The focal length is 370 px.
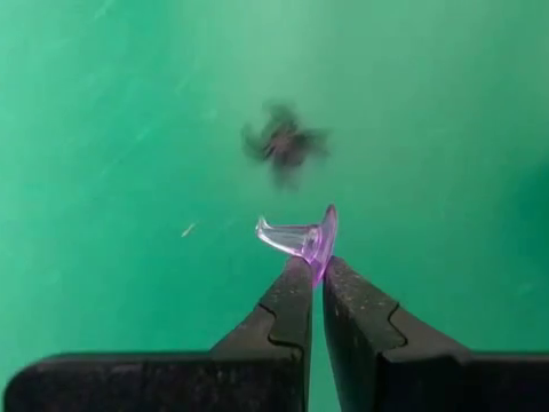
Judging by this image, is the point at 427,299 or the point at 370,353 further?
the point at 427,299

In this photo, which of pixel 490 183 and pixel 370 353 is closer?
pixel 370 353

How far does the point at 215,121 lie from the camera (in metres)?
0.152

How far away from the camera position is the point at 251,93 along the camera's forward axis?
154mm

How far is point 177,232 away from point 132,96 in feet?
0.191

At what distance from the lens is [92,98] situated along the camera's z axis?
15.0 centimetres

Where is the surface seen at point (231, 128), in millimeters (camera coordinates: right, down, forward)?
(-17, -32, 152)

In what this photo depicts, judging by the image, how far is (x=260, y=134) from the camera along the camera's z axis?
0.501 ft

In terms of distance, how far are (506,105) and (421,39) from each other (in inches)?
1.86

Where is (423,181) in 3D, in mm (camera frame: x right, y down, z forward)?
(63, -10, 155)

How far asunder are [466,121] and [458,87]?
1.5 cm

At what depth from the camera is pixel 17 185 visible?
0.146 meters

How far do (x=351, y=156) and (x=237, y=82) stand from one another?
0.185 feet

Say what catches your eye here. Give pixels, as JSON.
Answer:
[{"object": "small translucent purple trinket", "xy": [307, 238]}]

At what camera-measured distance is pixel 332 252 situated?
0.492ft

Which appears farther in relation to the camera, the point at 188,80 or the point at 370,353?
the point at 188,80

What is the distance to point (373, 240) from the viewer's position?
0.152 m

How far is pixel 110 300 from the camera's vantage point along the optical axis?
145 mm
